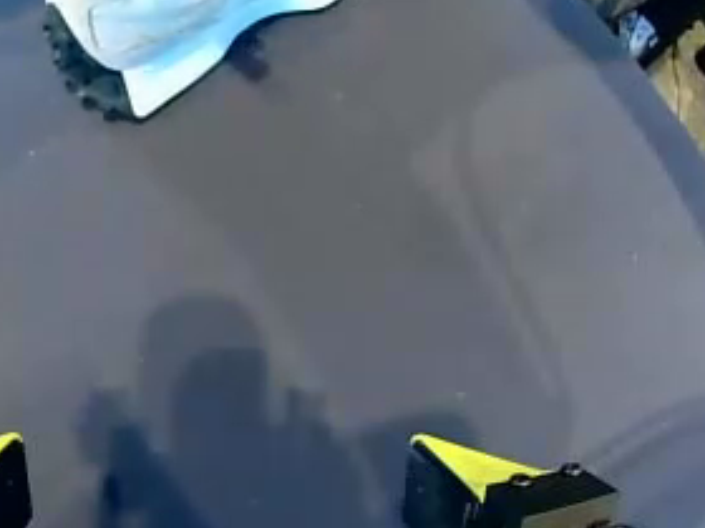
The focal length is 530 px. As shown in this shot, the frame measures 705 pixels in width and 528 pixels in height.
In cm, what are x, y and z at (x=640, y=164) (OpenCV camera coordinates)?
(24.2, -7.5, 38.7)

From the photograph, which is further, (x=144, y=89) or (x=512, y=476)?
(x=144, y=89)

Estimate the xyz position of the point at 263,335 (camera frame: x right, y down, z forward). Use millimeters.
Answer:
(-48, 39, 287)

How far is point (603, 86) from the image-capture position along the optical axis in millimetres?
397

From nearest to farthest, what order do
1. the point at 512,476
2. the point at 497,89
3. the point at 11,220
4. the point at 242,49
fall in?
the point at 512,476 < the point at 11,220 < the point at 242,49 < the point at 497,89

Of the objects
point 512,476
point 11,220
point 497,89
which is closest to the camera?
point 512,476

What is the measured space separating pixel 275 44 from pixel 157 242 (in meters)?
0.16

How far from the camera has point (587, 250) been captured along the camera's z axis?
353 mm

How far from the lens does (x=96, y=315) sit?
0.27 m

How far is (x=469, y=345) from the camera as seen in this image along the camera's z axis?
1.033 ft

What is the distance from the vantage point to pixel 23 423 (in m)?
0.24

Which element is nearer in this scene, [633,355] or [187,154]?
[187,154]

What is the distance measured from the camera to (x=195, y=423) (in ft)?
0.88

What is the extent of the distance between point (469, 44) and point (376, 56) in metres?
0.08

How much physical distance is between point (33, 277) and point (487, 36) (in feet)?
1.18

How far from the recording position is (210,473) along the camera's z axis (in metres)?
0.26

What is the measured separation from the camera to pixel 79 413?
252mm

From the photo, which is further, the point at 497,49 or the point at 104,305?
the point at 497,49

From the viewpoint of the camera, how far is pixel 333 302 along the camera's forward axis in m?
0.30

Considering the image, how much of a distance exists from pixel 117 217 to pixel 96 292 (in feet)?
0.15

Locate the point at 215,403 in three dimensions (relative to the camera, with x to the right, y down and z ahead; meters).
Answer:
(-0.071, 0.076, 0.272)

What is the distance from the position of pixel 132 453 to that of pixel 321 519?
110mm

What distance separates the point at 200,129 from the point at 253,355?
0.14 meters
